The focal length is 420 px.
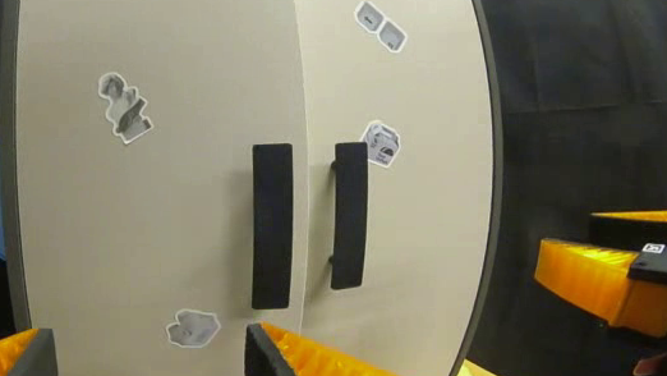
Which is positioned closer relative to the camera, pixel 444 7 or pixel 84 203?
pixel 84 203

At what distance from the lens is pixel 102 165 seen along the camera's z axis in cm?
28.0

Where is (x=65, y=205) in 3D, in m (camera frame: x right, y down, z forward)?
(-0.212, 0.021, 0.279)

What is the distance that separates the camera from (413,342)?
1.496 ft

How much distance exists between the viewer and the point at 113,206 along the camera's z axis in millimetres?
284

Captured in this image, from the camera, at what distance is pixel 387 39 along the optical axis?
15.99 inches

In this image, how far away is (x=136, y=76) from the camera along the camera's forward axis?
0.908 feet

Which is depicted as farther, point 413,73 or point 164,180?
point 413,73

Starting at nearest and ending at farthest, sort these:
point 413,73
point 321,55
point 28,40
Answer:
1. point 28,40
2. point 321,55
3. point 413,73

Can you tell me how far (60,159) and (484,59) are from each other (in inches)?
19.24

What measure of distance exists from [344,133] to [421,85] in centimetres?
11.8

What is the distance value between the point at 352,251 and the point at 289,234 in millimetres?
63

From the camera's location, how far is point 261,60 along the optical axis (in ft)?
0.950

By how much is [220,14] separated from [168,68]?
0.064 metres

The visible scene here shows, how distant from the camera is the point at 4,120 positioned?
0.873ft

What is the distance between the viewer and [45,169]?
0.900 feet

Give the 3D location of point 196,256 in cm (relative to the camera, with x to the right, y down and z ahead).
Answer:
(-10.2, 6.1, 30.0)

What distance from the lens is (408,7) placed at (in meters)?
0.421

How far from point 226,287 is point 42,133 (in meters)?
0.213

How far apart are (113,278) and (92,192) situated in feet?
0.273

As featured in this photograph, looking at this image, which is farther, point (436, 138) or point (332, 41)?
point (436, 138)

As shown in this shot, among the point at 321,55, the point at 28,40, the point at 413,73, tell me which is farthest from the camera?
the point at 413,73

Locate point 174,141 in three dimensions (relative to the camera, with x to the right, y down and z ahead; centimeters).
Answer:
(-11.8, -3.9, 28.7)
